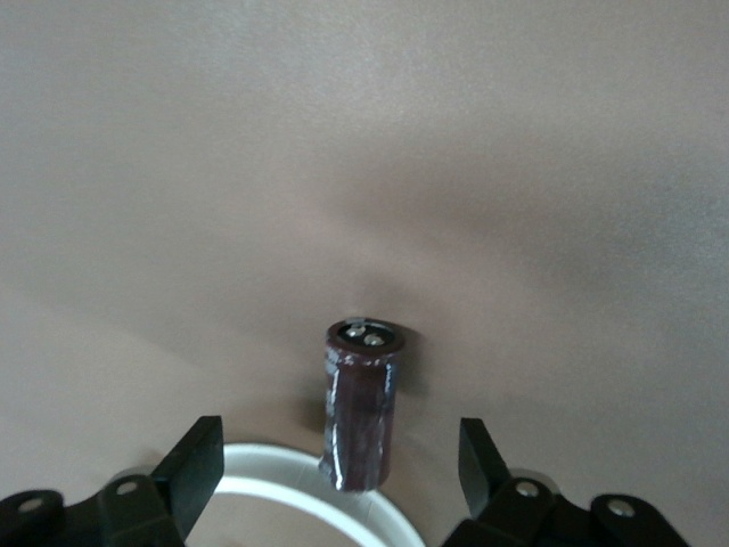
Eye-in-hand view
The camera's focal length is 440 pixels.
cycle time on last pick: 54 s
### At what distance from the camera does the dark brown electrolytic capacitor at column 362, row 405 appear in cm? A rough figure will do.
16

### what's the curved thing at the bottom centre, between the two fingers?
It's a white ring-shaped object, only partly in view.

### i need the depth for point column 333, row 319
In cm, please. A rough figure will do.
18

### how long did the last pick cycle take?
54 s

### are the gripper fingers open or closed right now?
They're open, with a wide gap between them.

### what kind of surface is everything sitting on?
A plain, smooth greyish-beige surface

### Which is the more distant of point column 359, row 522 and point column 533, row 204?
point column 359, row 522

